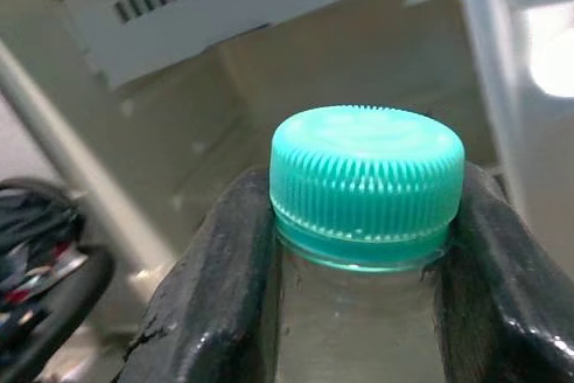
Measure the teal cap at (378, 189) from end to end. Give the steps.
Real size ≈ 3.0 cm
Edge pixels: (269, 182), (461, 195)
Apparent size = √((461 - 269)² + (195 - 182)²) = 192 px
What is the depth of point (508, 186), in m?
0.202
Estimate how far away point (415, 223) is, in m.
0.066
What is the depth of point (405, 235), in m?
0.067
